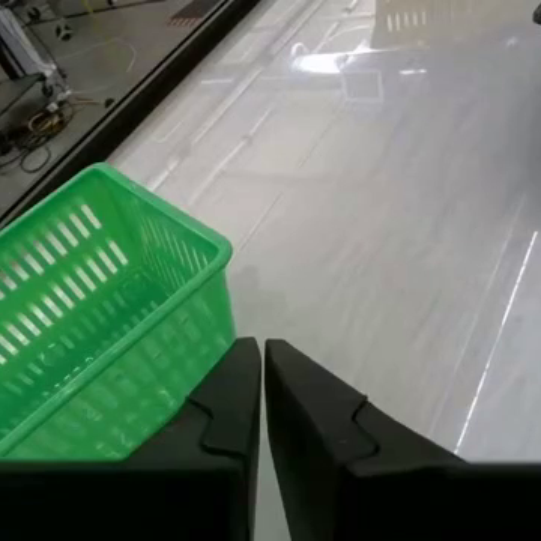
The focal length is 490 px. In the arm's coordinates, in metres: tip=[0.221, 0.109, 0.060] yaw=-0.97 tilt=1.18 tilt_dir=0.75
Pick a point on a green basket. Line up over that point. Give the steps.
Green basket: pixel (48, 352)
Spot straight below the gripper: (324, 480)
Gap right in the image ≈ -0.125 m
Gap up in the image ≈ 0.082 m
Image right, in the arm's axes = (cos(yaw), sin(yaw)) = (cos(-0.97), sin(-0.97)) = (0.565, -0.825)
Image up, in the arm's axes = (-sin(yaw), cos(yaw)) = (0.825, 0.565)
Move = gap right × image right + gap up × image up = -0.125 × (0.565, -0.825) + 0.082 × (0.825, 0.565) = (-0.003, 0.149) m
Goal = tip + move = (0.221, 0.109) + (-0.003, 0.149) = (0.218, 0.258) m
Distance to move = √((-0.003)² + 0.149²) = 0.149 m
Already lined up (within 0.02 m)? 0.149 ≥ 0.02, so no
